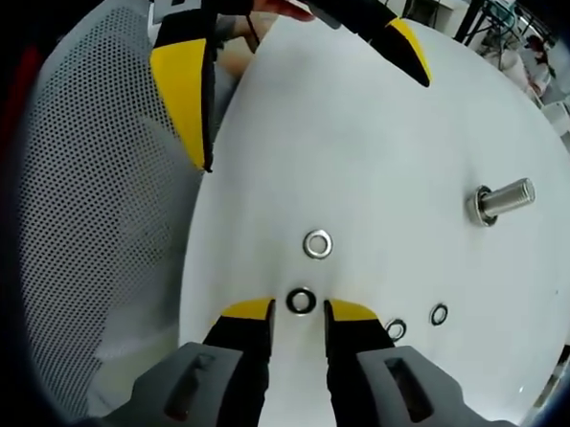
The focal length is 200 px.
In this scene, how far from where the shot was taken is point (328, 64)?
165mm

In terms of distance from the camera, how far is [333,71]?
0.162 metres

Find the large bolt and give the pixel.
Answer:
(503,201)

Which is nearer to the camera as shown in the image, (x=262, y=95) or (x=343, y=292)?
(x=343, y=292)

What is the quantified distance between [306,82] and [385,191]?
122 millimetres

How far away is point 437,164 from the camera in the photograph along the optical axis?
134 millimetres

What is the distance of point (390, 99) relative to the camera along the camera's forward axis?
151 millimetres

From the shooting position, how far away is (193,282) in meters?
0.134

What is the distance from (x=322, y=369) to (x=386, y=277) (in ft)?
0.266

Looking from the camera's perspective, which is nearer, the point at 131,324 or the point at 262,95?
the point at 131,324

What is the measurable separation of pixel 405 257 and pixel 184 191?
6.73 inches

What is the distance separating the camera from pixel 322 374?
4.40 inches

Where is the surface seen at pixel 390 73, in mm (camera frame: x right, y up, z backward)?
(112, 151, -158)

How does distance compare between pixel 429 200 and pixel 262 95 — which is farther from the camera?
pixel 262 95

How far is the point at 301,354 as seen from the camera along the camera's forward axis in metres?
0.117

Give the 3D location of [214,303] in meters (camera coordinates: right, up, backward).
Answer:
(-0.051, -0.065, -0.130)

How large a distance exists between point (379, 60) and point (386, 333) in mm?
252

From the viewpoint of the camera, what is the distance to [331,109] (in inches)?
5.99
